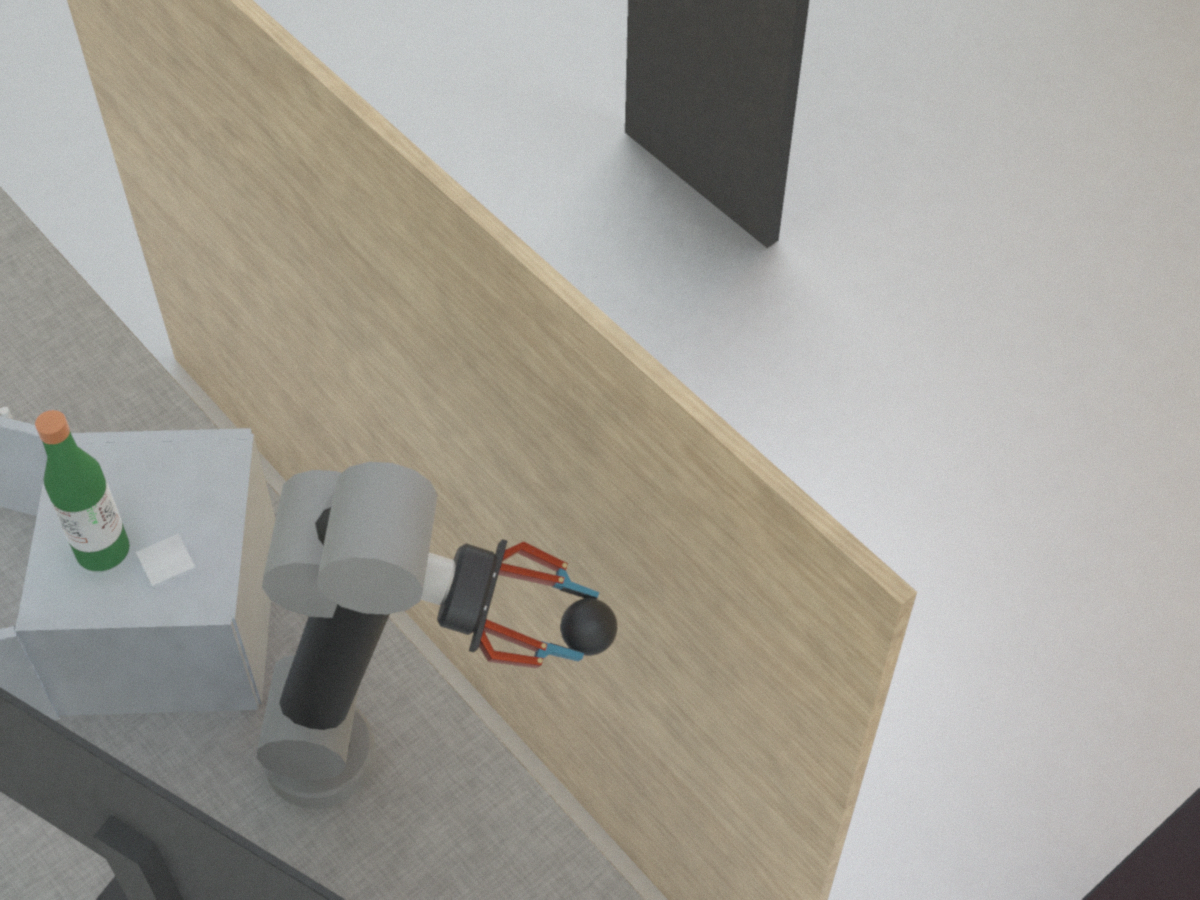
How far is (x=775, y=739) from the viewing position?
73.98 inches

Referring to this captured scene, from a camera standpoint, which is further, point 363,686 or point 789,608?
point 363,686

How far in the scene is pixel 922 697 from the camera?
8.887 ft

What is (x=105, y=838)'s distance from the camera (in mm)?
1621

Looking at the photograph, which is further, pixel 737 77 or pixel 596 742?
pixel 737 77

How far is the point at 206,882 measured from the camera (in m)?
1.63

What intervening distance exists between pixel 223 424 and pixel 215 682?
1.12 meters

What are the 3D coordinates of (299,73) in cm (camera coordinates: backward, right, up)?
(-192.7, -33.4, 41.9)

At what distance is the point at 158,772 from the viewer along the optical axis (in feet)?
6.45

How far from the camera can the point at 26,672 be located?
6.263 feet

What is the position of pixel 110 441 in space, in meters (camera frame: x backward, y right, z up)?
(-2.004, -0.566, 0.010)

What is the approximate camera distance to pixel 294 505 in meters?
1.63

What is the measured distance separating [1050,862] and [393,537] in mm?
1412

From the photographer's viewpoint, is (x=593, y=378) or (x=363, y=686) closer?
(x=593, y=378)

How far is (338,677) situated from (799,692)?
467mm

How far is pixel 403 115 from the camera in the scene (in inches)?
137.19

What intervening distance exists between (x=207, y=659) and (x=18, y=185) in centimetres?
176.7
